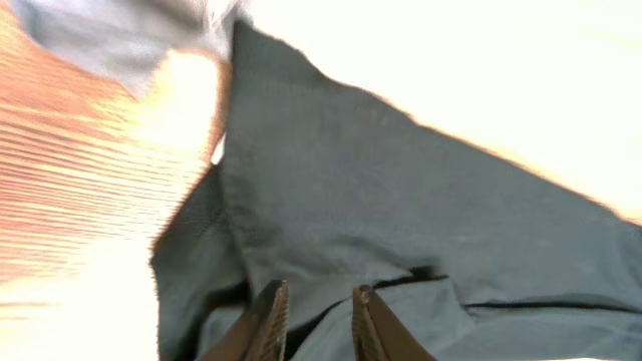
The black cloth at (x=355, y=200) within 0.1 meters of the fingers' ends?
No
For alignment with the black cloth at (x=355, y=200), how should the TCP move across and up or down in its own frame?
0.023 meters right / 0.039 meters down
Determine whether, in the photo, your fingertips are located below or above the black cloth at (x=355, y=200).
Below
